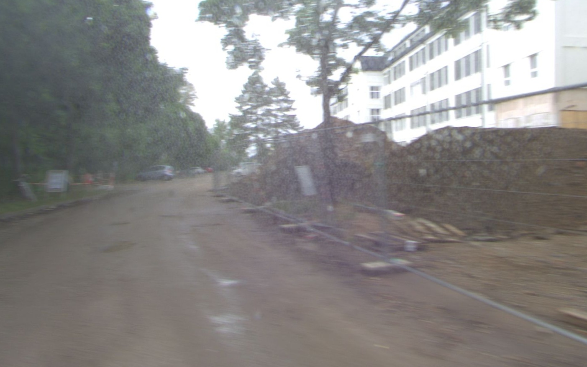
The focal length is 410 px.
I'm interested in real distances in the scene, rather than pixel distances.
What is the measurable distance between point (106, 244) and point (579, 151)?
10.6 m

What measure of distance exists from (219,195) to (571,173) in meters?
12.9

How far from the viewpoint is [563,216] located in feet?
26.8

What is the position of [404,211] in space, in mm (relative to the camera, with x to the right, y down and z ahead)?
(2881, 686, 10528)

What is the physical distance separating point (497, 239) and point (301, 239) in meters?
3.84

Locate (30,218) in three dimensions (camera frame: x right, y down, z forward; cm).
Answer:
(-700, 89, 1141)

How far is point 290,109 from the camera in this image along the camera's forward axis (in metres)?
69.9

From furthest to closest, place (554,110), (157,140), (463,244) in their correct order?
(157,140), (554,110), (463,244)

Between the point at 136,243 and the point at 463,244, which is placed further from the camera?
the point at 136,243

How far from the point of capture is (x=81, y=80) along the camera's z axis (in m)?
15.7

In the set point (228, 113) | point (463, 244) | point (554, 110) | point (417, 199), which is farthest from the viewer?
point (228, 113)

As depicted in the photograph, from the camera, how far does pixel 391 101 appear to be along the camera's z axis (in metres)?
66.8

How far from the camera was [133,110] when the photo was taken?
21.3 m

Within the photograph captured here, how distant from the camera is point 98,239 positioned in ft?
27.7

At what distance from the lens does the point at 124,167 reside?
42.9 metres

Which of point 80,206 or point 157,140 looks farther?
point 157,140

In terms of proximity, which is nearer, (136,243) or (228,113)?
(136,243)

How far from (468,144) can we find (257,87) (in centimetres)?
6514

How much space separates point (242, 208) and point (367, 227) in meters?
4.90

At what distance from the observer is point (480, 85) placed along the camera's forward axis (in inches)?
1627

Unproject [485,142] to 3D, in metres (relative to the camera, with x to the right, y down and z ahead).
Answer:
(5.34, -1.10, 11.07)

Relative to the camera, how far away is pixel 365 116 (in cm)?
7096

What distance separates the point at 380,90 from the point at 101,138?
49.5m
